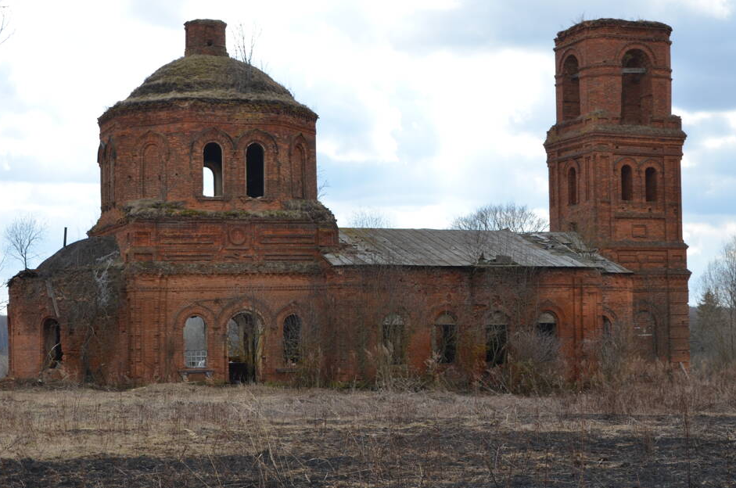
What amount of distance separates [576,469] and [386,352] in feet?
42.2

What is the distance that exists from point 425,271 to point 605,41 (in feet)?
38.2

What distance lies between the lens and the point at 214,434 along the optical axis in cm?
1387

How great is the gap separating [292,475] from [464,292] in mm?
18974

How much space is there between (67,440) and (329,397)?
8963 millimetres

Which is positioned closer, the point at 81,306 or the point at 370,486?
the point at 370,486

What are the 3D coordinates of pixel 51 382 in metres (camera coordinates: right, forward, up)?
(-8.02, 25.27, -3.50)

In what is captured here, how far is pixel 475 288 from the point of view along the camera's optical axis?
29449 mm

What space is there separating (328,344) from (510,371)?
490 cm

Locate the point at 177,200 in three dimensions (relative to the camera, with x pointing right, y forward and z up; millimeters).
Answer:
(-5267, 27683, 1198)

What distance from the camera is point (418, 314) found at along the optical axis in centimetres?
2845

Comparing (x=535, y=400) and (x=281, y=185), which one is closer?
(x=535, y=400)

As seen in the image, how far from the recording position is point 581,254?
108ft

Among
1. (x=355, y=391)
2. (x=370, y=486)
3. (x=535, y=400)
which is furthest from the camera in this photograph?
(x=355, y=391)

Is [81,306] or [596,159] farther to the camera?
[596,159]

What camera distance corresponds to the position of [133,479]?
1059 cm

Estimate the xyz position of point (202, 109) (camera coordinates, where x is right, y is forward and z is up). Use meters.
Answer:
(-4.62, 28.09, 3.77)

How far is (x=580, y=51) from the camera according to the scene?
35.2 metres

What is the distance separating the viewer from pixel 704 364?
3525 centimetres

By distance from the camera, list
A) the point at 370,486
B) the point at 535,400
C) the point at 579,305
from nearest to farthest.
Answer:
the point at 370,486, the point at 535,400, the point at 579,305

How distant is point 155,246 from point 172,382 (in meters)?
3.66

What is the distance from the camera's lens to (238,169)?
28.1 meters

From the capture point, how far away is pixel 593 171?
3476 cm
